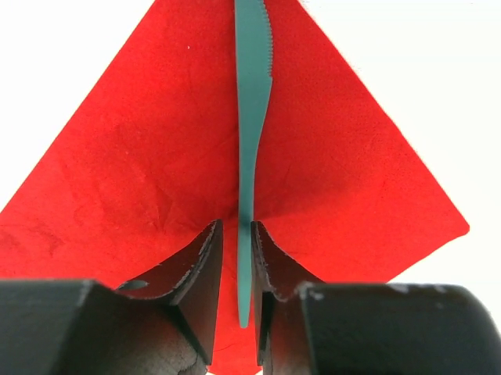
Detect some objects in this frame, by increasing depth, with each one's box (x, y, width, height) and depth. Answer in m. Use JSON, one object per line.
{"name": "teal plastic knife", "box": [235, 0, 37, 328], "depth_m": 0.112}
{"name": "red cloth napkin", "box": [0, 0, 468, 375], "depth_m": 0.131}

